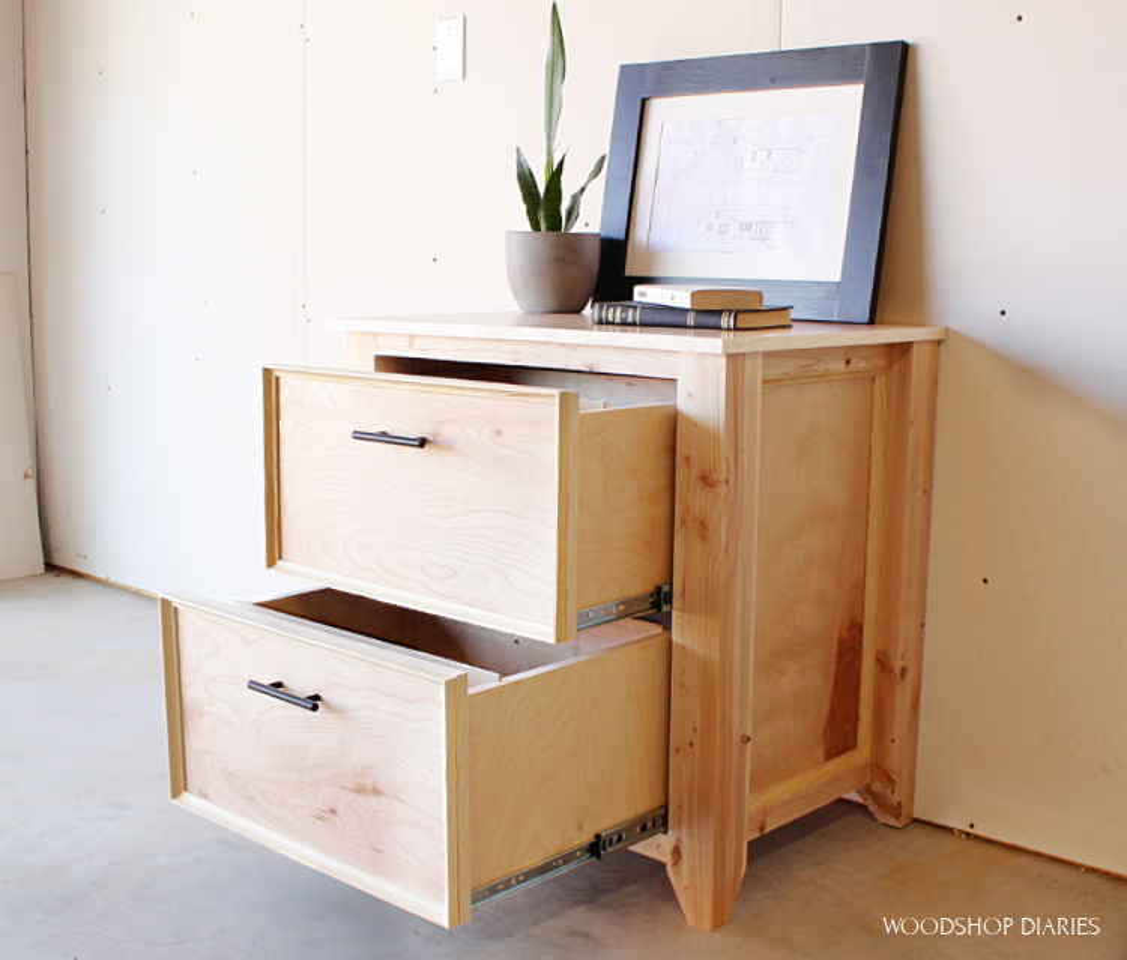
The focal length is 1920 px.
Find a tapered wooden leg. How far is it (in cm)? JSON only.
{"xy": [714, 634], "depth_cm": 236.8}
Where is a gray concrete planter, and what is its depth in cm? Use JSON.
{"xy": [552, 269], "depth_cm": 276.1}
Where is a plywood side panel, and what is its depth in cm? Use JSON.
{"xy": [810, 576], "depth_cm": 258.2}
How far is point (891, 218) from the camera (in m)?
2.71
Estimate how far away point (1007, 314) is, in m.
2.61
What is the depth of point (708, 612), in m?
2.37
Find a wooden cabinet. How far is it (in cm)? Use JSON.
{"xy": [549, 561], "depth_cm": 221.5}
